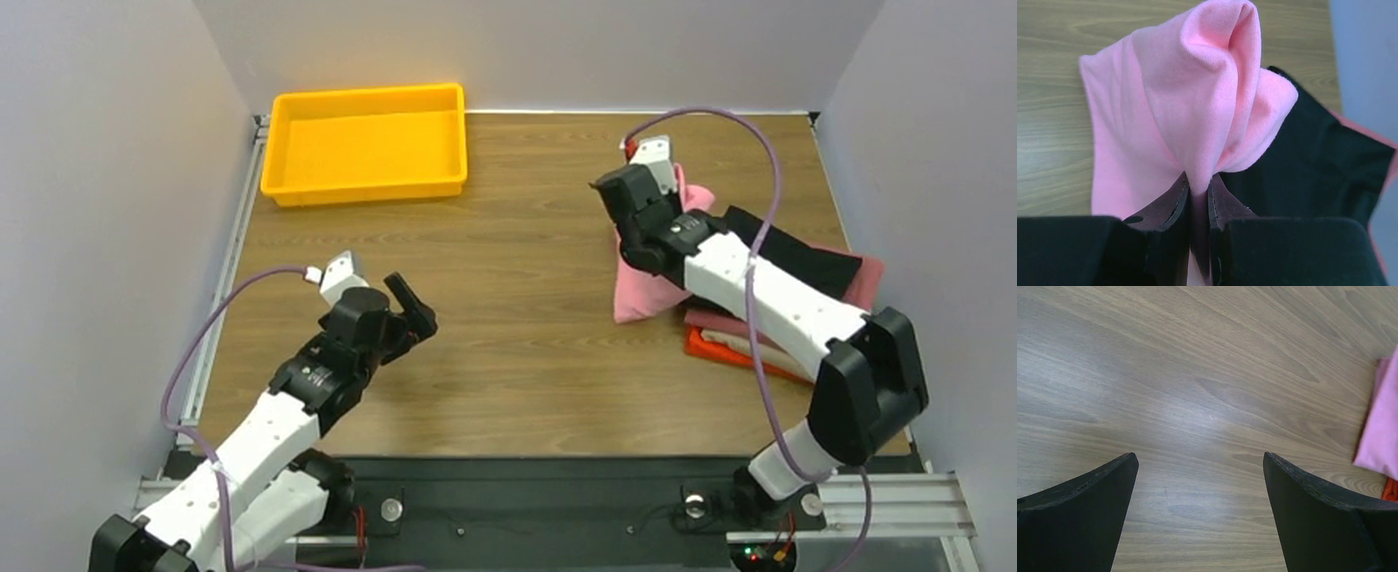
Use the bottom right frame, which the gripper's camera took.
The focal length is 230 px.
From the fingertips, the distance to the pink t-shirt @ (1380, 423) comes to 396 mm.
